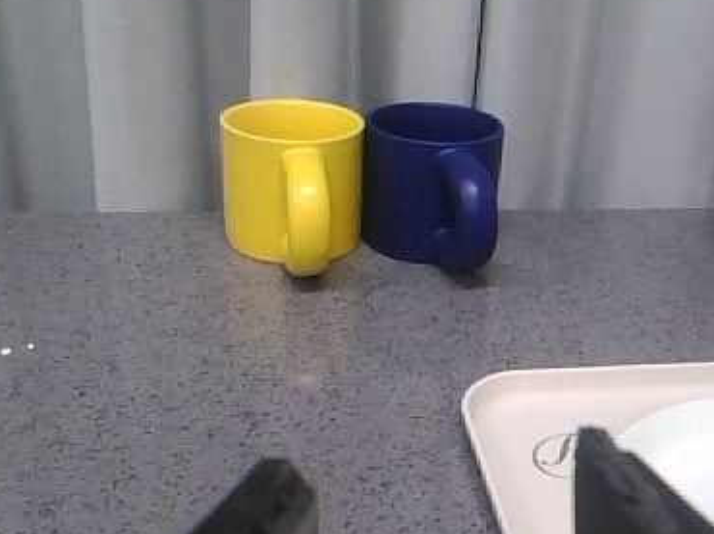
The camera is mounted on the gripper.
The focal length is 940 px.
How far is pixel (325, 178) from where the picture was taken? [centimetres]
55.0
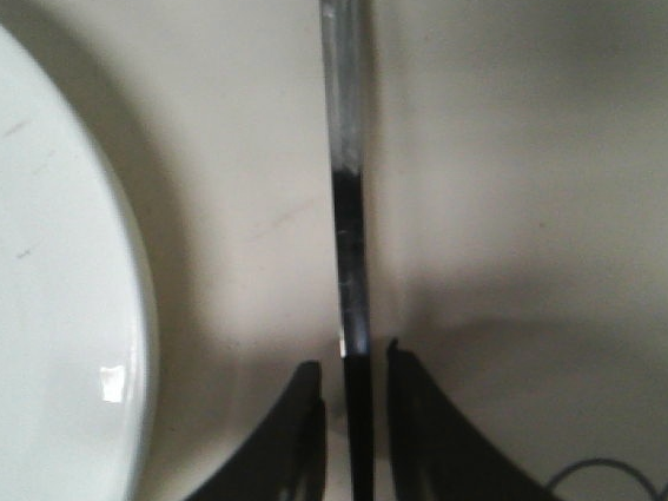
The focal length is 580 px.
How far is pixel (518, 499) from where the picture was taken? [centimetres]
6.7
